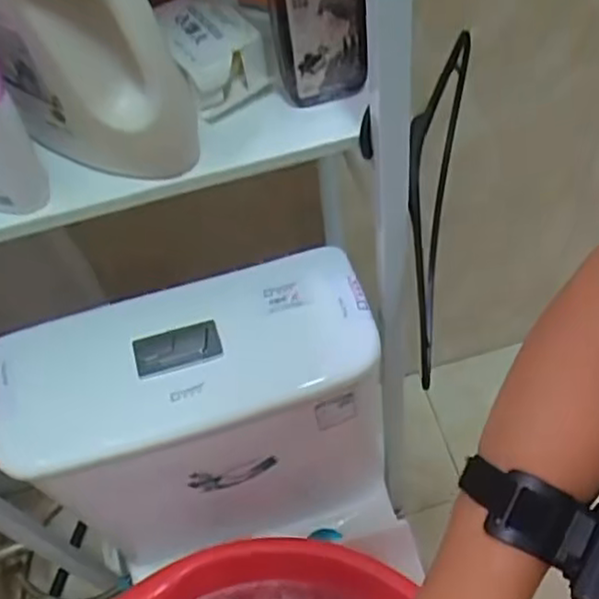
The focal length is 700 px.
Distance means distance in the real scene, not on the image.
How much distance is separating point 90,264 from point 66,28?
617 millimetres

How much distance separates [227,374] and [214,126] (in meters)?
0.230

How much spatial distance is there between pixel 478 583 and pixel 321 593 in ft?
1.766

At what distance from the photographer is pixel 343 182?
872 millimetres

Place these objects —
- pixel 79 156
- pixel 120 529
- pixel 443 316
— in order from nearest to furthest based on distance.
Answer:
pixel 79 156 < pixel 120 529 < pixel 443 316

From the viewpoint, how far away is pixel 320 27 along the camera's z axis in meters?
0.557

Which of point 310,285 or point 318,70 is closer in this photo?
point 318,70

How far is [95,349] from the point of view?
73.1 centimetres

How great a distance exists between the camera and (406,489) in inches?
53.00

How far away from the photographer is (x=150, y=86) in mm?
526

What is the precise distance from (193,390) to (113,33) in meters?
0.325

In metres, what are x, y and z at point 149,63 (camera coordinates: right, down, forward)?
(-0.098, -0.156, 0.514)

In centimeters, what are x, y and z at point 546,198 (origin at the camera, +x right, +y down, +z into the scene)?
(47.1, -18.9, 132.9)

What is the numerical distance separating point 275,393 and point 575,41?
2.302 feet

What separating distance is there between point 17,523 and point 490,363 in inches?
39.37

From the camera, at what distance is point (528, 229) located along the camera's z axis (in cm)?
139.6

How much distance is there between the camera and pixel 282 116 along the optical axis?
2.081 ft

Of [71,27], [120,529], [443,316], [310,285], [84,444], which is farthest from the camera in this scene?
[443,316]

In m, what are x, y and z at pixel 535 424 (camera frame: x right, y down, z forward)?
(0.122, 0.065, 0.349)

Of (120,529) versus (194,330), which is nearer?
(194,330)

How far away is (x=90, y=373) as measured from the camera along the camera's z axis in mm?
712

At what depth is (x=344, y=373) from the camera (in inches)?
27.53

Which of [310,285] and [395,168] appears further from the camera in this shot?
[395,168]
